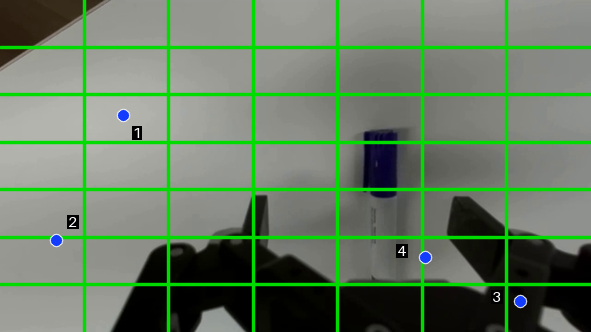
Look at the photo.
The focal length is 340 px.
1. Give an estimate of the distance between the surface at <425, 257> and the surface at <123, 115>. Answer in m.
0.218
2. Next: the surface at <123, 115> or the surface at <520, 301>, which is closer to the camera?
surface at <520, 301>
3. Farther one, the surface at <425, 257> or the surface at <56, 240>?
surface at <56, 240>
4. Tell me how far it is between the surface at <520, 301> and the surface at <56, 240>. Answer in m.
0.304
